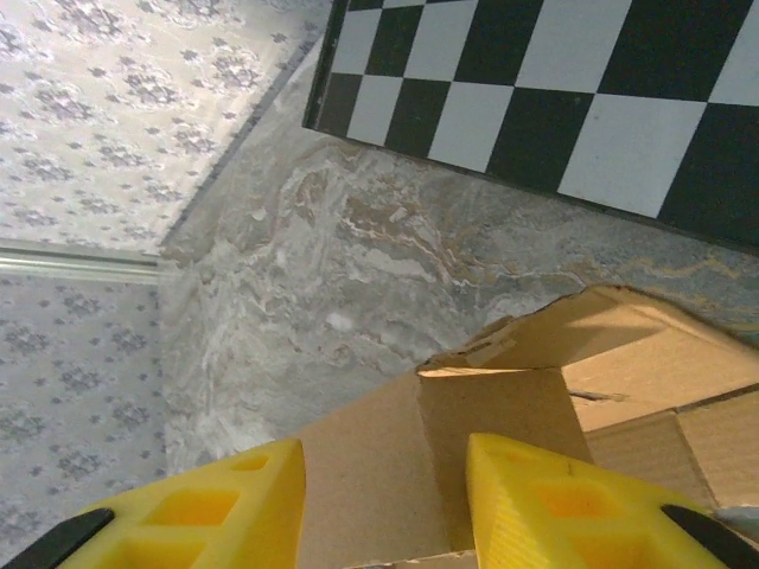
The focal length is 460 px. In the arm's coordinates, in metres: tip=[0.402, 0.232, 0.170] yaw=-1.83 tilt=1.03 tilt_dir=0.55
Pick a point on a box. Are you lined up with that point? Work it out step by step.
Box: at (565, 360)
Going straight down, the gripper lands at: (415, 455)
Error right in the image ≈ 0.015 m
Error up in the image ≈ 0.020 m
Image right, in the arm's axes = (cos(yaw), sin(yaw)) = (cos(-1.83), sin(-1.83)) = (-0.256, -0.967)
Image up, in the arm's axes = (-sin(yaw), cos(yaw)) = (0.967, -0.256)
Move = error right * image right + error up * image up = 0.015 * (-0.256, -0.967) + 0.020 * (0.967, -0.256) = (0.015, -0.020) m
New position = tip + move = (0.402, 0.232) + (0.015, -0.020) = (0.417, 0.212) m
Distance to move = sqrt(0.015^2 + (-0.020)^2) = 0.025 m
Lined up (within 0.02 m)? 0.025 >= 0.02, so no
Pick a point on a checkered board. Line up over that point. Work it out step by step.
Checkered board: at (610, 103)
Going straight down, the gripper lands at: (415, 455)
Error right in the image ≈ 0.010 m
Error up in the image ≈ 0.115 m
Image right, in the arm's axes = (cos(yaw), sin(yaw)) = (cos(-1.83), sin(-1.83)) = (-0.256, -0.967)
Image up, in the arm's axes = (-sin(yaw), cos(yaw)) = (0.967, -0.256)
Move = error right * image right + error up * image up = 0.010 * (-0.256, -0.967) + 0.115 * (0.967, -0.256) = (0.109, -0.039) m
New position = tip + move = (0.402, 0.232) + (0.109, -0.039) = (0.511, 0.193) m
Distance to move = sqrt(0.109^2 + (-0.039)^2) = 0.116 m
Already lined up (within 0.02 m)? 0.116 >= 0.02, so no
